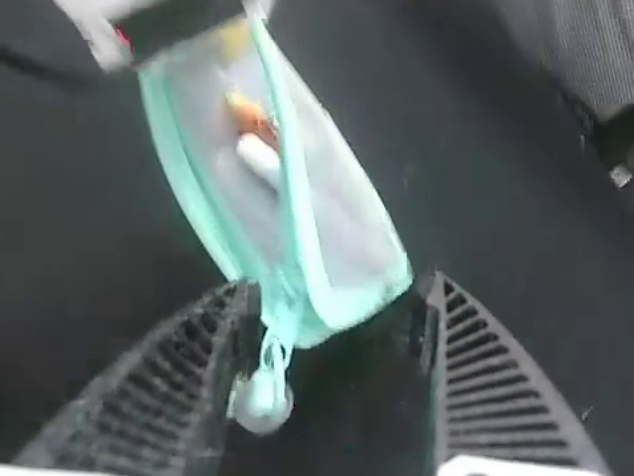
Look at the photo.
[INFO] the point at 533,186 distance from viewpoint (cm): 43
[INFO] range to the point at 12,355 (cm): 27
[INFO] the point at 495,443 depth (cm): 9
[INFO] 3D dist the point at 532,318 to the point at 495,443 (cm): 32
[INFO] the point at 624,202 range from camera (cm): 46
